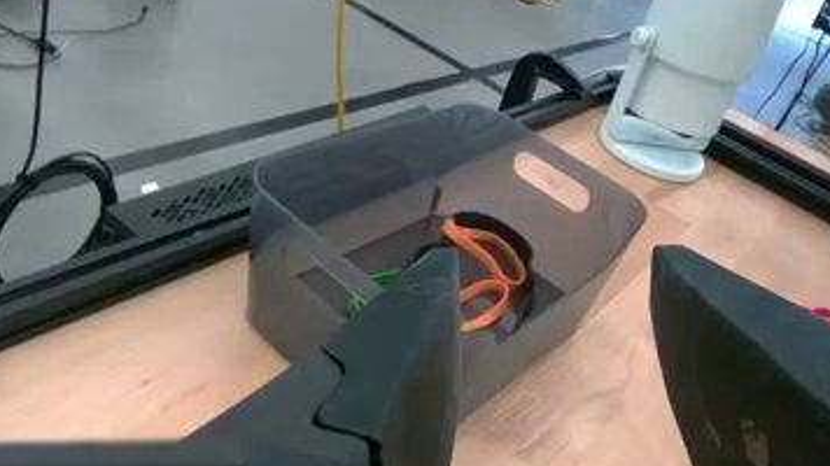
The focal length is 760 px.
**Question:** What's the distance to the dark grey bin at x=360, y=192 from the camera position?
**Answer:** 0.432 metres

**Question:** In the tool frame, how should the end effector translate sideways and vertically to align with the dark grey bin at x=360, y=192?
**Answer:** 0.081 metres to the left and 0.121 metres down

